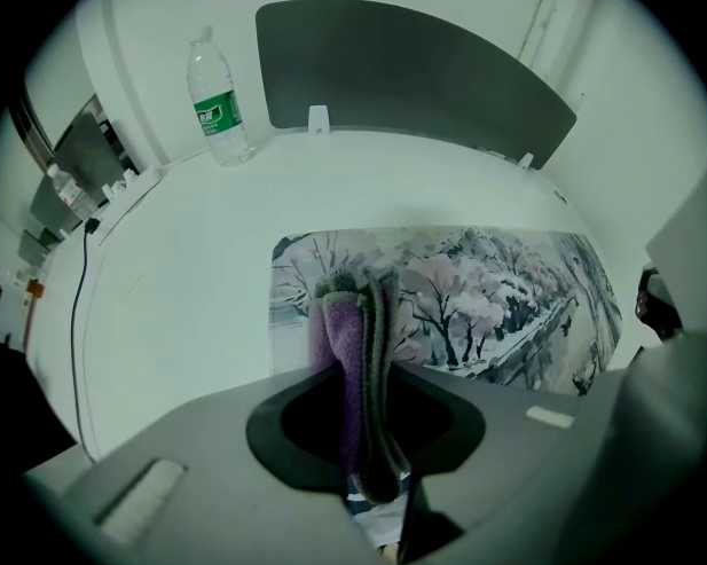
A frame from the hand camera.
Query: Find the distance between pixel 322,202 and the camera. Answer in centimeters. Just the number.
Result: 19.4
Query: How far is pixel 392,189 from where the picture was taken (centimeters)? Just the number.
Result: 21.3
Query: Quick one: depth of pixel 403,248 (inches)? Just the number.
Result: 6.7
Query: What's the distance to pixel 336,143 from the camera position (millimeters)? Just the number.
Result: 266
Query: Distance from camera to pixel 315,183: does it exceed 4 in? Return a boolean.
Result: true
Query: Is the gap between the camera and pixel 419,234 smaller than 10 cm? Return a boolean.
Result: false
